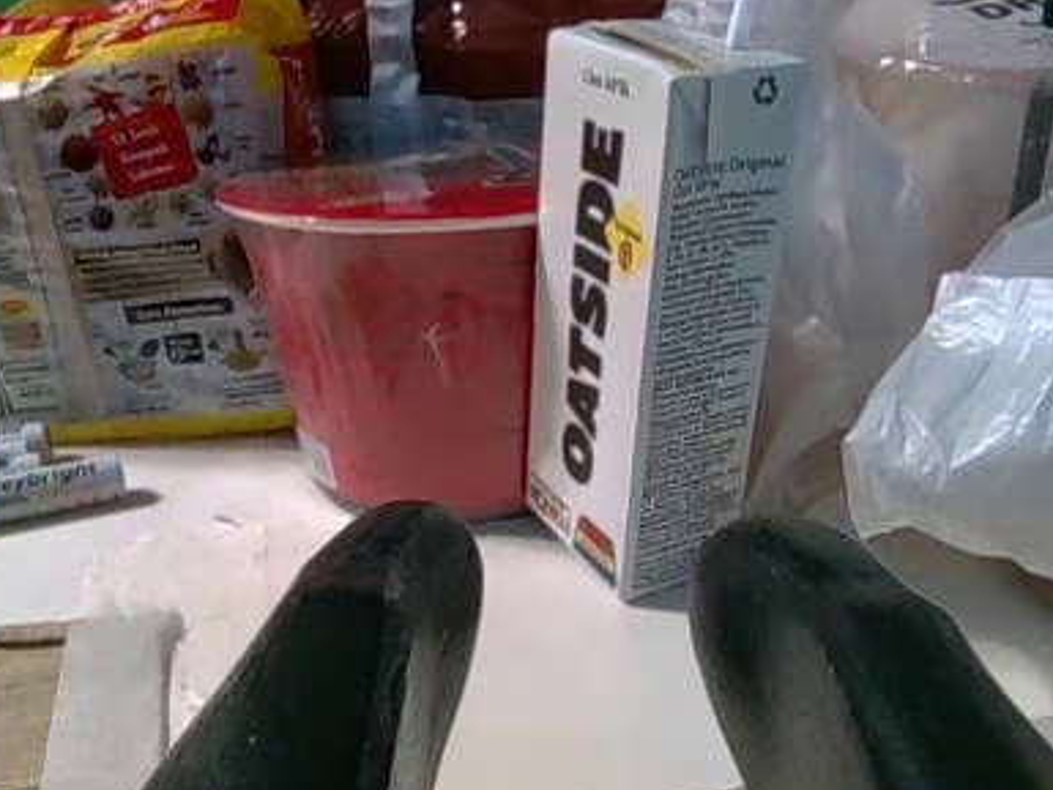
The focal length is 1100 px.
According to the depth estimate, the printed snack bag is thirty-four centimetres from the camera.
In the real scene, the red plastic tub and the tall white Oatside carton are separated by eight centimetres, point to point.
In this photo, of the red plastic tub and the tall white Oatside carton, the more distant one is the red plastic tub.
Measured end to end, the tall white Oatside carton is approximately twelve centimetres.
